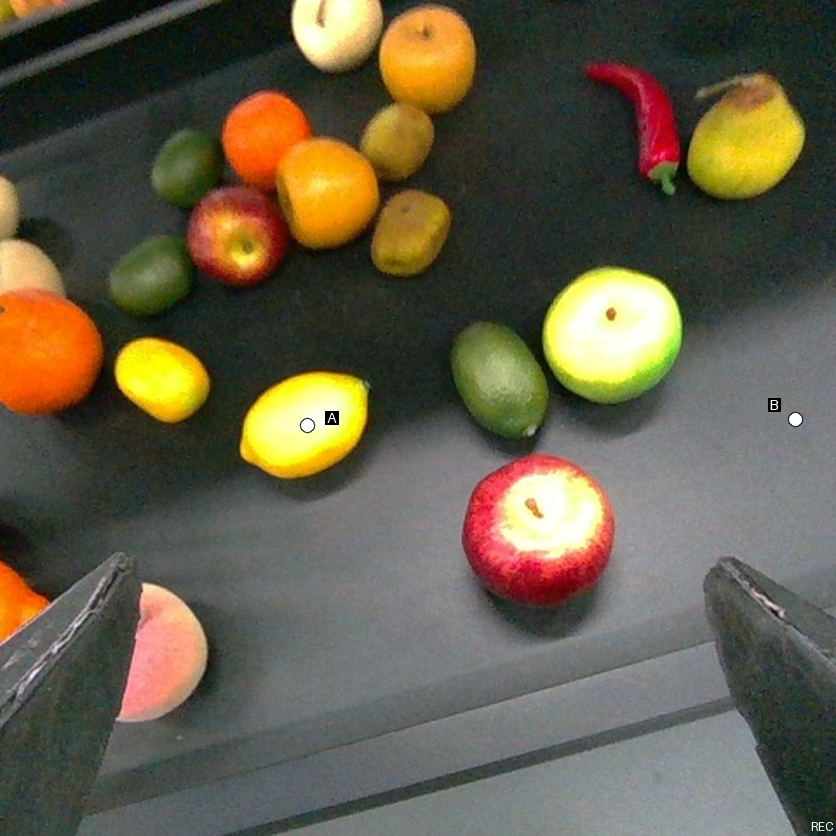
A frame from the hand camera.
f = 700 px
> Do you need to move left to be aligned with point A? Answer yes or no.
yes
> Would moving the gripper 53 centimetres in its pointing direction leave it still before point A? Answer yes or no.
no
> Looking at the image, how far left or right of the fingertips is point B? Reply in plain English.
The left-right offset of point B with respect to the end effector is 26.4 centimetres right.
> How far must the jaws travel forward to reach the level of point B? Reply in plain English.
Measured along the approach axis, the fingertips are short of point B by 30.2 centimetres.
